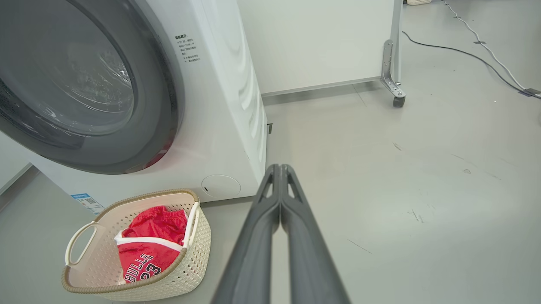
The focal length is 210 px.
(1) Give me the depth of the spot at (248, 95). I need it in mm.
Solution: 599 millimeters
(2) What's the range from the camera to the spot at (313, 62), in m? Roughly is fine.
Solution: 0.91 meters
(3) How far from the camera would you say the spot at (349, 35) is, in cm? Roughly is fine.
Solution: 83 centimeters
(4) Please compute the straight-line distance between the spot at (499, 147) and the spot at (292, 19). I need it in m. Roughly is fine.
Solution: 0.80 meters
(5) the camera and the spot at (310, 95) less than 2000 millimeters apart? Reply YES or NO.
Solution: YES
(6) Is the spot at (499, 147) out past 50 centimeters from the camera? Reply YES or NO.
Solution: YES
